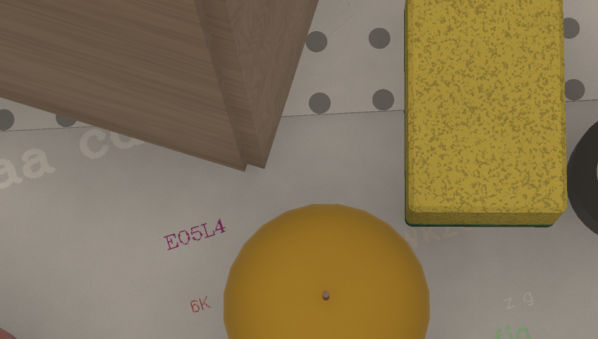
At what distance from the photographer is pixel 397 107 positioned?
0.67 meters

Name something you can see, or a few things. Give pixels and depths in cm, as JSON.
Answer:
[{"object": "sponge", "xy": [484, 113], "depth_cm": 63.1}]

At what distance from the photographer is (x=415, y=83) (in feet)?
2.08

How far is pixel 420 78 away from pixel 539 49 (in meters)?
0.05

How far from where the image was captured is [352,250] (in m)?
0.60

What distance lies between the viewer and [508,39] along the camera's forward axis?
63.6 cm

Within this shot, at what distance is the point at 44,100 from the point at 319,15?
0.389 ft

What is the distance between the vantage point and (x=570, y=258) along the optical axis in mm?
662

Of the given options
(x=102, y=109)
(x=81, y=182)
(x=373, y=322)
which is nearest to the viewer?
(x=373, y=322)

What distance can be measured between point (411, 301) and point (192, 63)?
0.481 ft

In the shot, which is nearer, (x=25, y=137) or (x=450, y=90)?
(x=450, y=90)

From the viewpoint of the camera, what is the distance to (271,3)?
0.53 m

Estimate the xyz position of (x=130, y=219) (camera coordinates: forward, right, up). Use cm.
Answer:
(66.9, -6.8, -2.0)

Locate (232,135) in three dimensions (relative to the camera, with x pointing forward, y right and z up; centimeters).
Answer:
(59.9, -2.4, 1.2)

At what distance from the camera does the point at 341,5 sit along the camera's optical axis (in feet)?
2.24

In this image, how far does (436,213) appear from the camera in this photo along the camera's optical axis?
2.067ft

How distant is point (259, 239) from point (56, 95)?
0.320 ft

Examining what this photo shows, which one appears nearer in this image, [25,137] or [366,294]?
[366,294]
